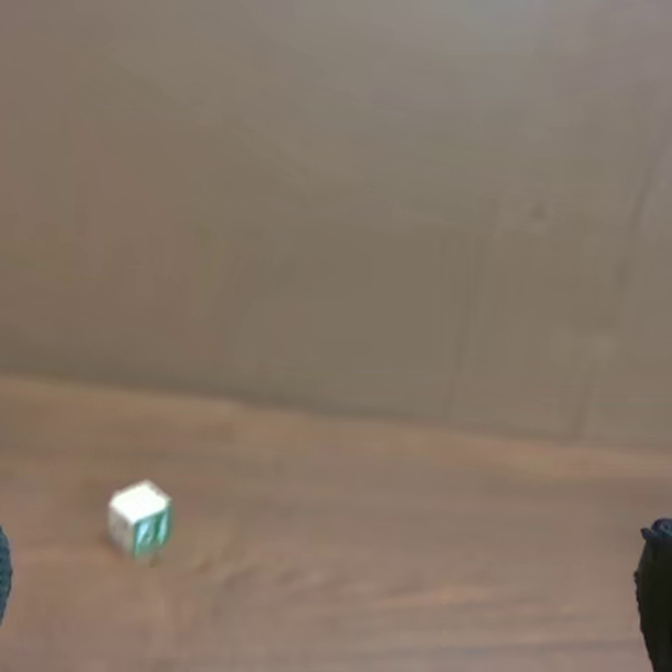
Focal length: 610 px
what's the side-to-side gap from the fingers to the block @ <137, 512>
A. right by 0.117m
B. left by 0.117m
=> B
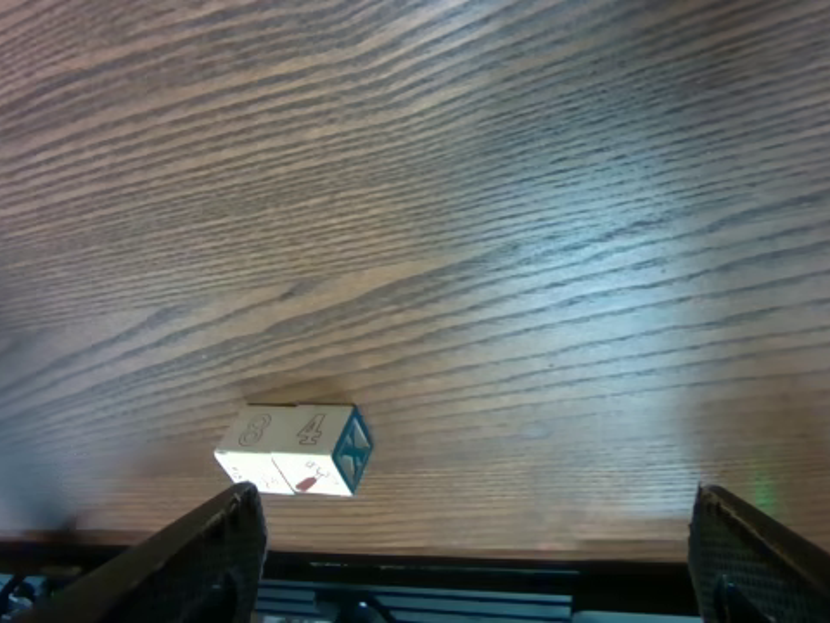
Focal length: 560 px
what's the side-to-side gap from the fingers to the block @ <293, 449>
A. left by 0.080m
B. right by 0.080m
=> A
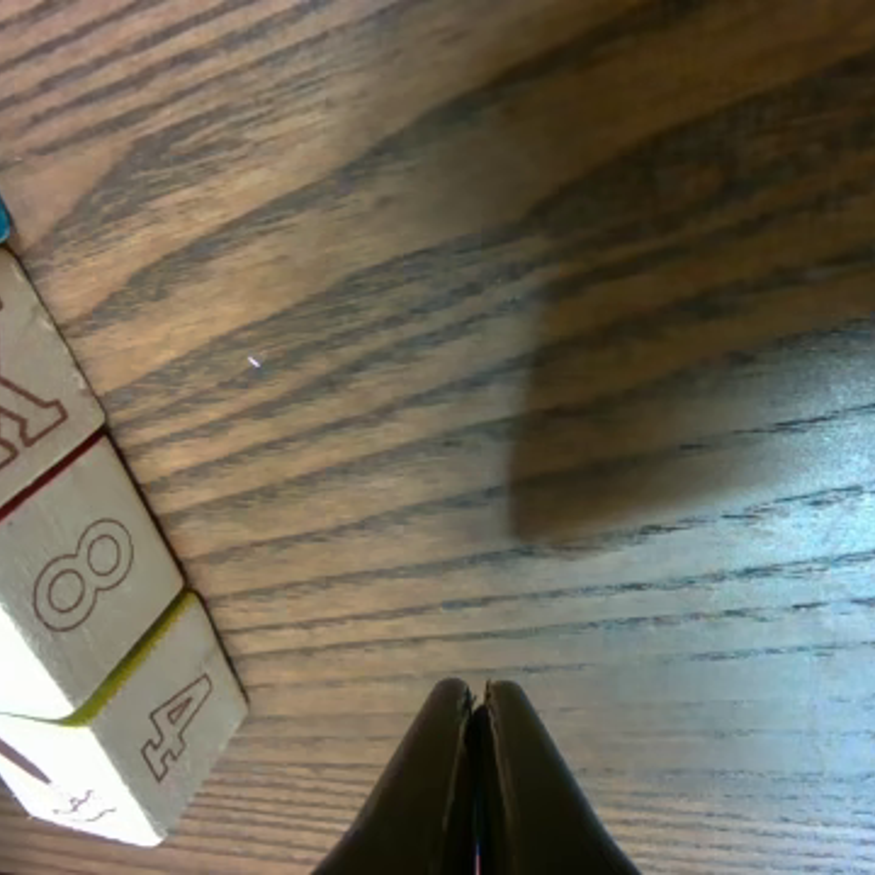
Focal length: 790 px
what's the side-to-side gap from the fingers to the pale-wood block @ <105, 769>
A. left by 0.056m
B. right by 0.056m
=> A
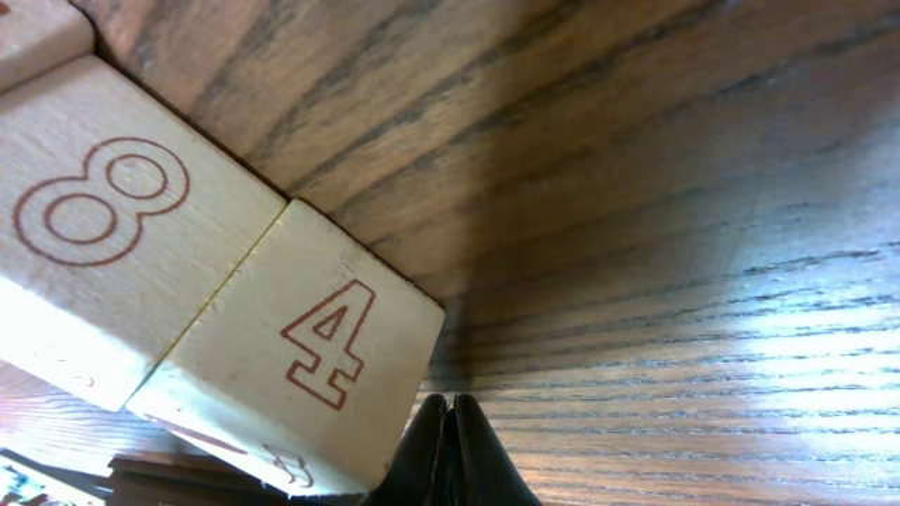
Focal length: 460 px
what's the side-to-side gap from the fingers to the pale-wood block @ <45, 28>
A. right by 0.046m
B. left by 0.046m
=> B
